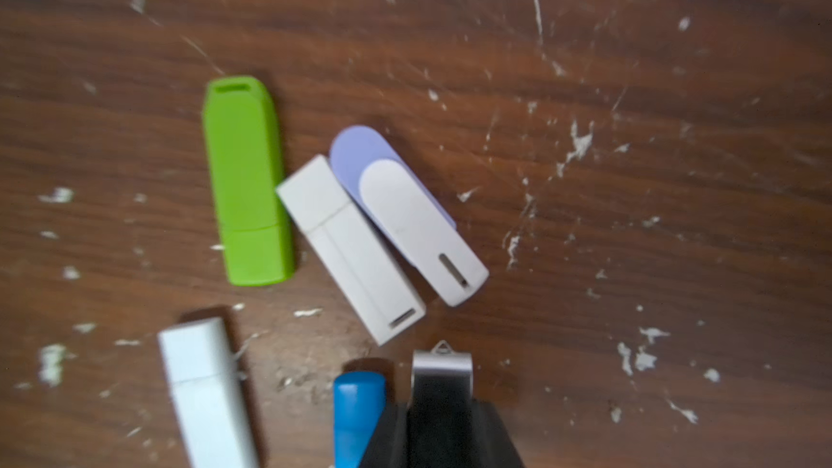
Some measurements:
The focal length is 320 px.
I'd like to know the width of the green flash drive.
(1) 21 millimetres
(2) 35 millimetres
1
